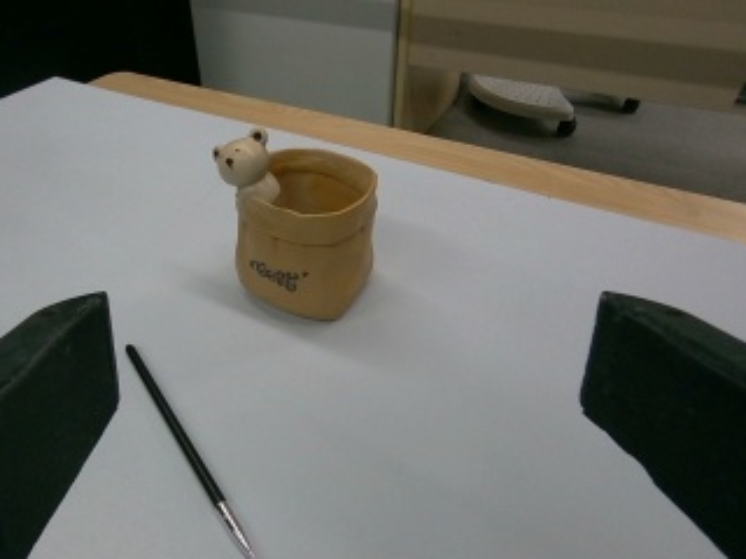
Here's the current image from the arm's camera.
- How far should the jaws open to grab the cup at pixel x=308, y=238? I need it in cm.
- 7.5 cm
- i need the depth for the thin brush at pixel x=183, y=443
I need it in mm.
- 241 mm
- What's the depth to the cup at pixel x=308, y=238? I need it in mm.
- 260 mm
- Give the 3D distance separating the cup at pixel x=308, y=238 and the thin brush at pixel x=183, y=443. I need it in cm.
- 11.8 cm
